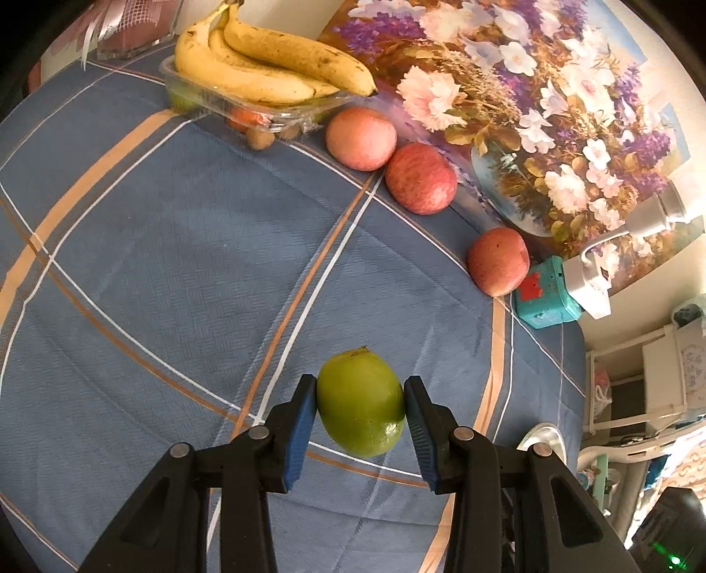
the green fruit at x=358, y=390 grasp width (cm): 3.6
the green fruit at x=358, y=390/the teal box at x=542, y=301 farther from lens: teal box
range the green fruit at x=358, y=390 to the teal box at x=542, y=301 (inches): 12.7
